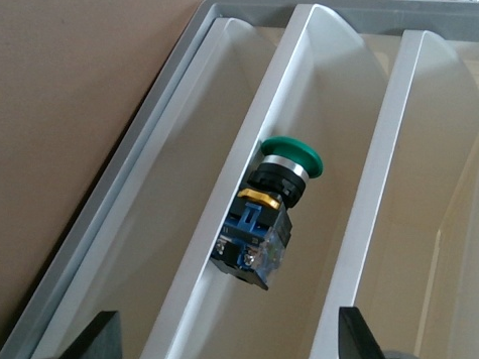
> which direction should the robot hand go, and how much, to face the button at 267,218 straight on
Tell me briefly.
You'd go 16 mm to the right and 36 mm up.
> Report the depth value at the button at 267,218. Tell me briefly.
About 194 mm.
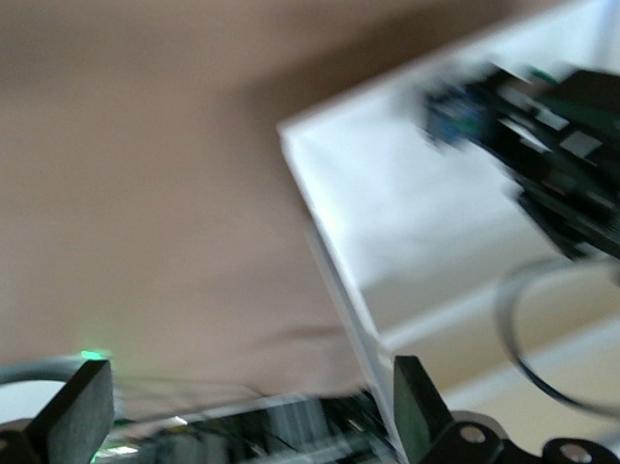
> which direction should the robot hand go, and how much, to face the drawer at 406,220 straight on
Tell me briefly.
You'd go 125 mm to the right and 4 mm up.
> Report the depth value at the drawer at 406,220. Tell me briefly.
About 461 mm.
